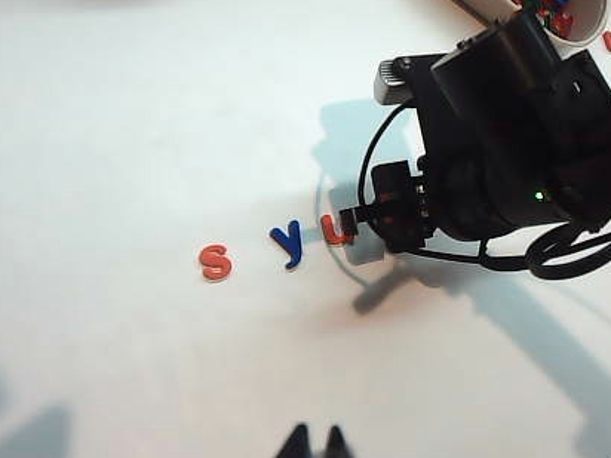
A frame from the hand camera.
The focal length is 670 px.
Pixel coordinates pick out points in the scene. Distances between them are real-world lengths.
**Question:** Please give distance of point x=411, y=6 from point x=240, y=344.
**Answer:** 0.345 metres.

**Question:** Point x=245, y=341 closer than 0.94 metres to the lens?
**Answer:** Yep.

**Question:** Estimate the true distance between point x=602, y=211 and point x=245, y=341.
**Answer:** 0.262 metres.

